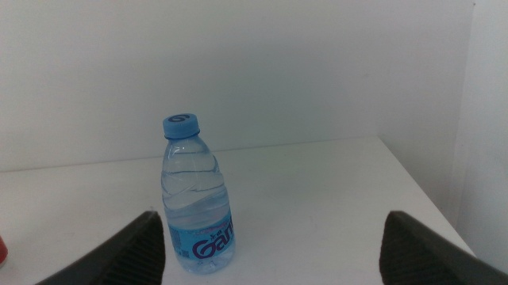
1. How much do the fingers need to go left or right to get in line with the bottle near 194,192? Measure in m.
left: 0.062 m
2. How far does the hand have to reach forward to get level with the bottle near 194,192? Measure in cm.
20.5 cm
